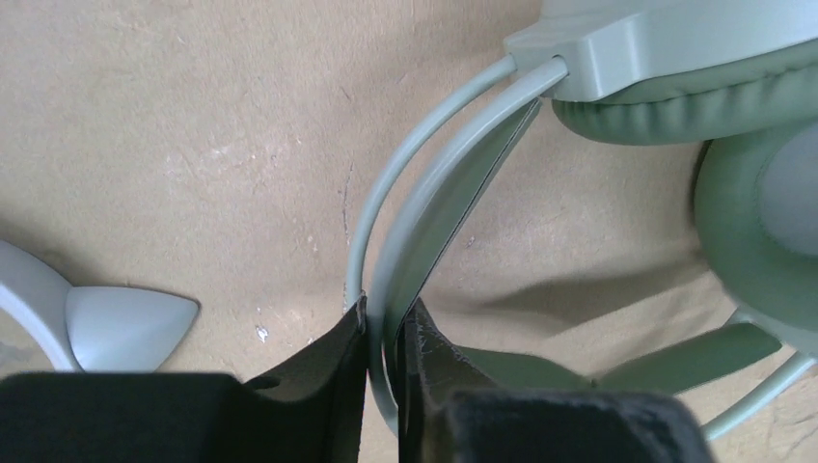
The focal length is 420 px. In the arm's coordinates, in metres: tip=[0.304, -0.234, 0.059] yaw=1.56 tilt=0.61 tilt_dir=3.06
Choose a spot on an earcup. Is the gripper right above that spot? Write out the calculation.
Earcup: at (753, 94)
Going straight down, the gripper lands at: (393, 305)
Offset right in the image ≈ 0.085 m
Offset up in the image ≈ 0.070 m
Image right, in the arm's axes = (cos(yaw), sin(yaw)) = (cos(1.56), sin(1.56)) = (0.011, 1.000)
Image up, in the arm's axes = (-sin(yaw), cos(yaw)) = (-1.000, 0.011)
Move = offset right × image right + offset up × image up = 0.085 × (0.011, 1.000) + 0.070 × (-1.000, 0.011) = (-0.069, 0.086) m
Goal = tip + move = (0.304, -0.234) + (-0.069, 0.086) = (0.235, -0.148) m
Length of the move = √((-0.069)² + 0.086²) = 0.110 m
Lined up (within 0.02 m)? 0.110 ≥ 0.02, so no
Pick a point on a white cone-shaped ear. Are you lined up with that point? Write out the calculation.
White cone-shaped ear: at (128, 322)
Going straight down, the gripper lands at: (393, 305)
Offset right in the image ≈ -0.113 m
Offset up in the image ≈ -0.019 m
Image right, in the arm's axes = (cos(yaw), sin(yaw)) = (cos(1.56), sin(1.56)) = (0.011, 1.000)
Image up, in the arm's axes = (-sin(yaw), cos(yaw)) = (-1.000, 0.011)
Move = offset right × image right + offset up × image up = -0.113 × (0.011, 1.000) + (-0.019) × (-1.000, 0.011) = (0.018, -0.113) m
Goal = tip + move = (0.304, -0.234) + (0.018, -0.113) = (0.322, -0.347) m
Length of the move = √(0.018² + (-0.113)²) = 0.114 m
Lined up (within 0.02 m)? 0.114 ≥ 0.02, so no
